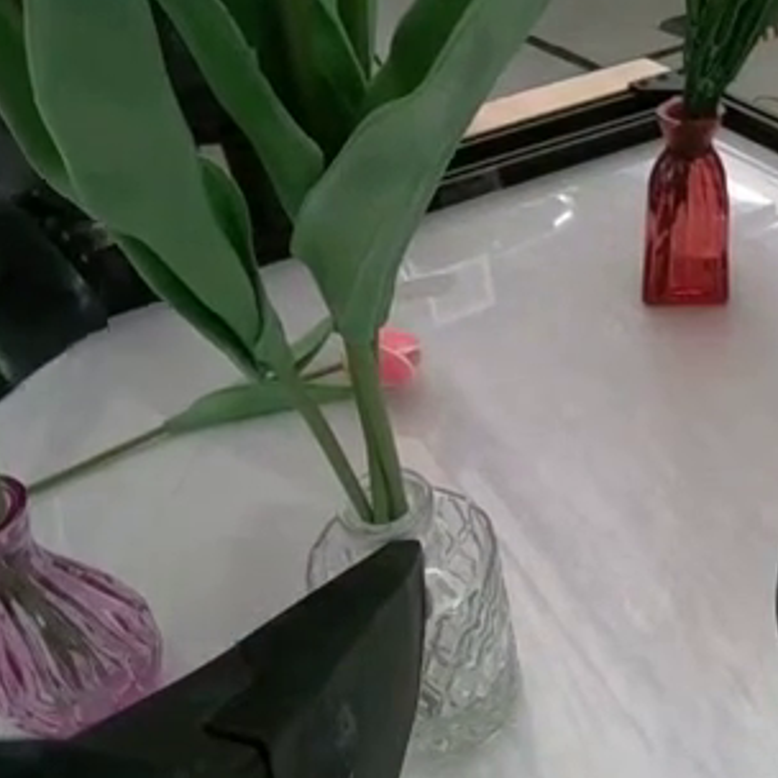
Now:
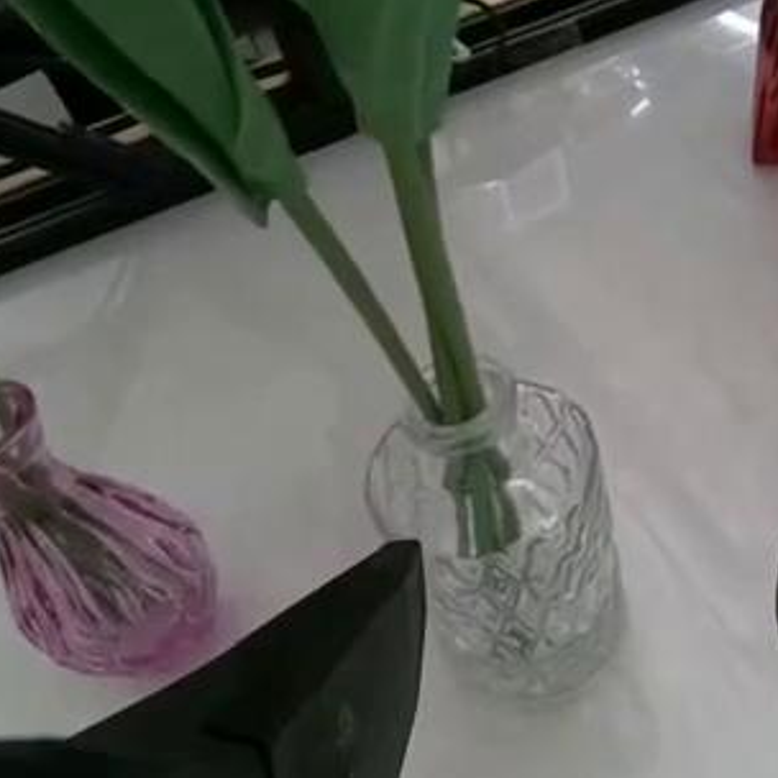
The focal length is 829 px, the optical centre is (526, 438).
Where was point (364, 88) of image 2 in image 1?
[341, 309]
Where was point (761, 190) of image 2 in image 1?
[649, 325]
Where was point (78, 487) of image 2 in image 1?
[52, 568]
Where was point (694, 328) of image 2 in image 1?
[587, 442]
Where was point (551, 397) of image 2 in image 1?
[461, 503]
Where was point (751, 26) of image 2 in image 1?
[646, 182]
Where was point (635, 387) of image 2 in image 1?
[536, 491]
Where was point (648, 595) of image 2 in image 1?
[540, 668]
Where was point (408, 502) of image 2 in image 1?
hidden
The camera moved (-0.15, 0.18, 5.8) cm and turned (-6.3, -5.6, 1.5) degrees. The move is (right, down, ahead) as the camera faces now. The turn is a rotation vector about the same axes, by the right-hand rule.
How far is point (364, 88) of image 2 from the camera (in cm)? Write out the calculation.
Same point in image 1: (341, 309)
Lens distortion: small
With the camera's turn undone = (341, 309) rotated by (6.3, 5.6, -1.5) degrees = (417, 221)
Parallax in y = 221 − 88 = 133 px
Pixels from centre = 221 − 438 = -217 px
Depth = (focal length × move down − pixels from centre × move ahead) ÷ parallax = (829 × 0.18 − (-217) × 5.8) ÷ 133 = (149.22 − (-1258.6)) ÷ 133 = 1407.82 ÷ 133 = 10.6 cm
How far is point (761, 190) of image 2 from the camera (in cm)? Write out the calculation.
Same point in image 1: (649, 325)
Lens distortion: small
With the camera's turn undone = (649, 325) rotated by (6.3, 5.6, -1.5) degrees = (733, 223)
Parallax in y = 223 − 190 = 33 px
Pixels from centre = 223 − 438 = -215 px
Depth = (focal length × move down − pixels from centre × move ahead) ÷ parallax = (829 × 0.18 − (-215) × 5.8) ÷ 33 = (149.22 − (-1247)) ÷ 33 = 1396.22 ÷ 33 = 42.3 cm
